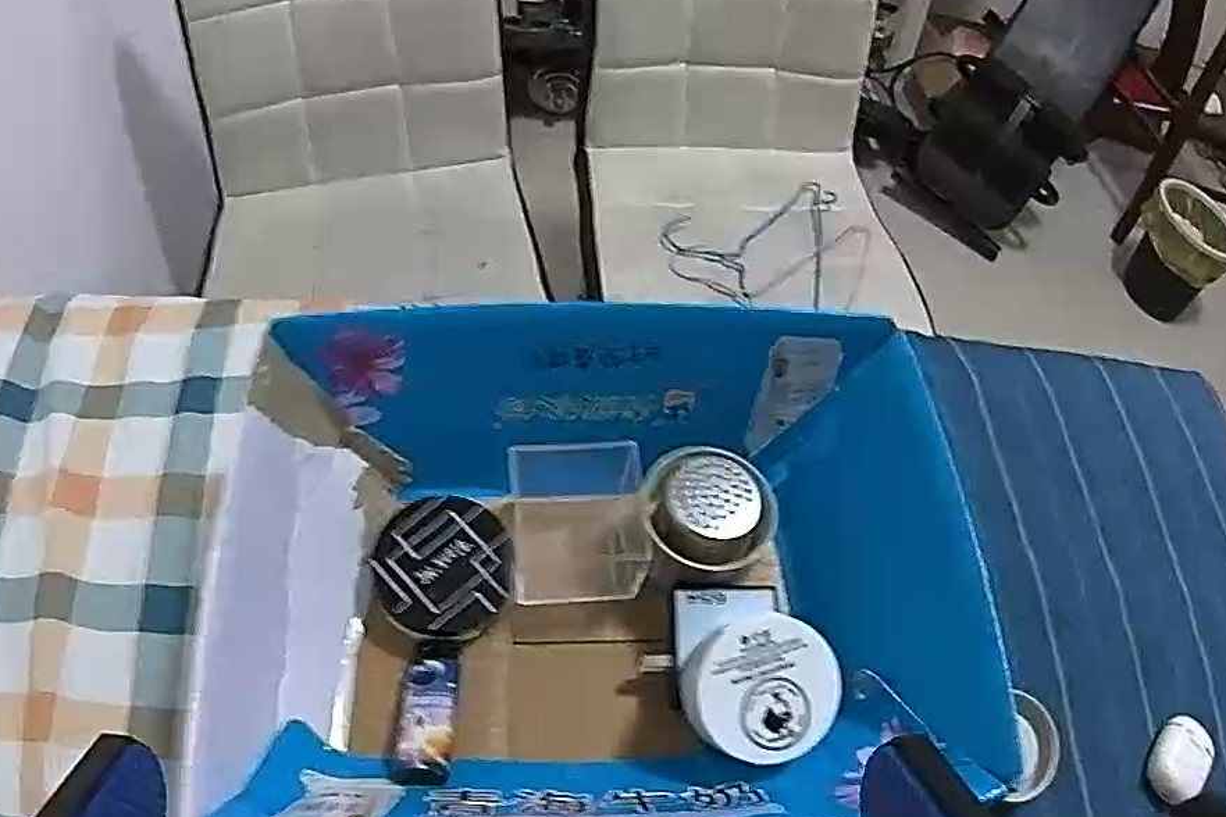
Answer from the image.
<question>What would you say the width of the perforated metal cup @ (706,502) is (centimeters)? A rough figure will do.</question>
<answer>7</answer>
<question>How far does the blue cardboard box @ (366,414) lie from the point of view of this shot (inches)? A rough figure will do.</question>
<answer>19</answer>
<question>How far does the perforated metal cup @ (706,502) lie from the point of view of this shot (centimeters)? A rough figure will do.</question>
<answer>43</answer>
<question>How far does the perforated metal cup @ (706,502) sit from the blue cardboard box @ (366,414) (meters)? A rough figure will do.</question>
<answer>0.20</answer>
